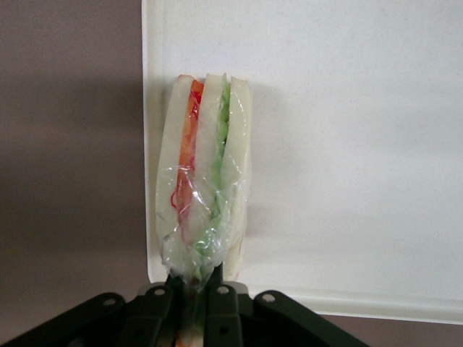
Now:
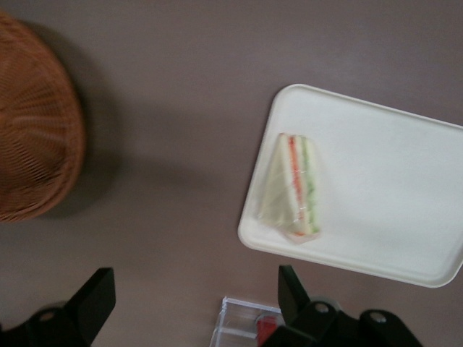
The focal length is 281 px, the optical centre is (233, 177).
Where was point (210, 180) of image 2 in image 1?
[74, 193]
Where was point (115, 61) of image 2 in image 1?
out of view
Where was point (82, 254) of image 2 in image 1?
out of view
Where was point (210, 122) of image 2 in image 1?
[31, 79]
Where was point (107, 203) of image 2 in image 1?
out of view
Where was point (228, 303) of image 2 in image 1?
out of view
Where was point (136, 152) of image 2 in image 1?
out of view
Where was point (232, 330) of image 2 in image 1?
out of view
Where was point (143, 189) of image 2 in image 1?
out of view
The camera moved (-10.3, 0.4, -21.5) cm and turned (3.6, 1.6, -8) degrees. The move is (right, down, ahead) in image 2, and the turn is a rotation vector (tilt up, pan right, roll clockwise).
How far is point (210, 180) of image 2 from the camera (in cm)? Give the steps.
Match in image 1: (74, 193)
Lens distortion: small
Corrected for the turn = (74, 193) rotated by (-3.6, -1.6, 8) degrees = (61, 188)
Shift in x = 61 - 210 = -149 px
Pixels from centre = 61 - 233 = -172 px
Depth = (focal length * move right - pixels from centre * move ahead) / shift = (281 * (-10.3) - (-172) * (-21.5)) / (-149) = (-2894.3 - 3698) / (-149) = -6592.3 / (-149) = 44.2 cm
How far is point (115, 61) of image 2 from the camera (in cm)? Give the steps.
Match in image 1: out of view, so can't triangulate
Depth by eye ~ 38.9 cm
